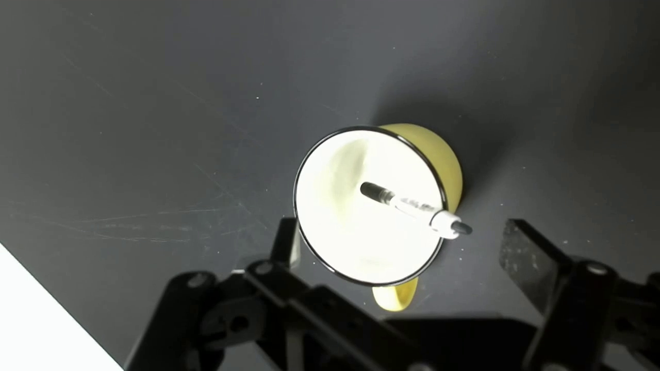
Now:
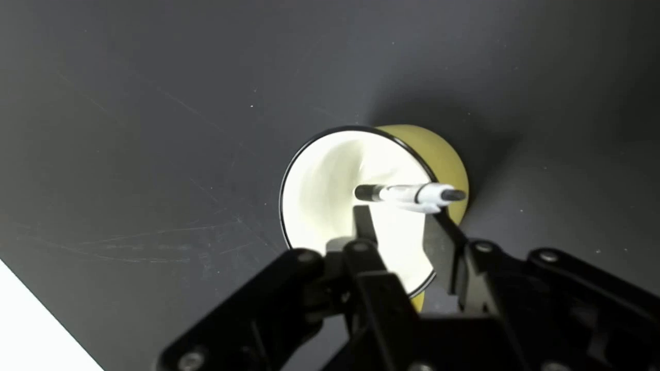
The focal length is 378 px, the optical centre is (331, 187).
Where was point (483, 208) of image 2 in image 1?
[476, 201]
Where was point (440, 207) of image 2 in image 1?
moved
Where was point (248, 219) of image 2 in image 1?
[250, 204]
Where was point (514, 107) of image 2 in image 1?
[506, 112]
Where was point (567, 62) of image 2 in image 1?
[556, 73]
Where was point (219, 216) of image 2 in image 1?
[222, 200]
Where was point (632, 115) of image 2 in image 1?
[610, 125]
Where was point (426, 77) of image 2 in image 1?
[427, 79]
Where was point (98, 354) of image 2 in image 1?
[93, 328]
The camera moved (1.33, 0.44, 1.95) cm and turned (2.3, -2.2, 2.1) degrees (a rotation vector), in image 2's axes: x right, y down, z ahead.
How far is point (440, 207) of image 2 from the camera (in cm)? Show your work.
In image 1: it moved, so can't triangulate
Depth: about 16.4 cm
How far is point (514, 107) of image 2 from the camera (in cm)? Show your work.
In image 1: (506, 112)
Lens distortion: small
Without the rotation = (506, 112) rotated by (-2.3, 2.2, -2.1) degrees = (520, 120)
Disparity in y = 120 - 107 = 13 px
Pixels from centre = 120 - 187 = -67 px
Depth = (focal length * move down - pixels from centre * move ahead) / disparity = (378 * 0.44 - (-67) * 1.95) / 13 = (166.32 - (-130.65)) / 13 = 296.97 / 13 = 22.8 cm
